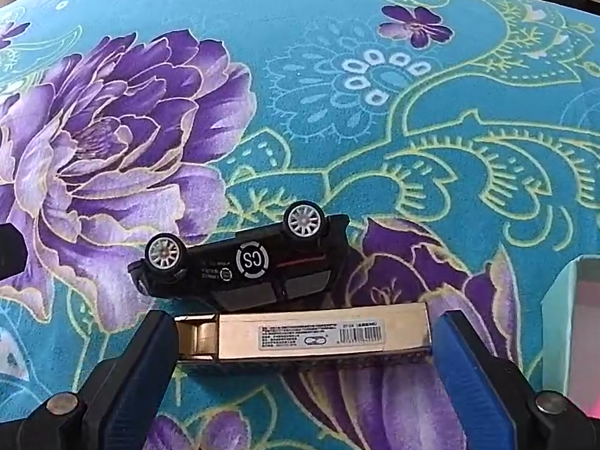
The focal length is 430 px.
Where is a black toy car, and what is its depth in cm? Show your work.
Location: (290, 259)
Opposite edges: (137, 288), (346, 238)
Apparent size = sqrt((346 - 137)**2 + (288 - 238)**2) = 215 px
Real size ~ 6.7 cm
Depth = focal length * real size / apparent size = 430 * 6.7 / 215 = 13.4 cm
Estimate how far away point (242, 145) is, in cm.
19.1
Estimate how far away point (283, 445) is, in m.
0.12
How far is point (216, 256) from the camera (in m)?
0.13
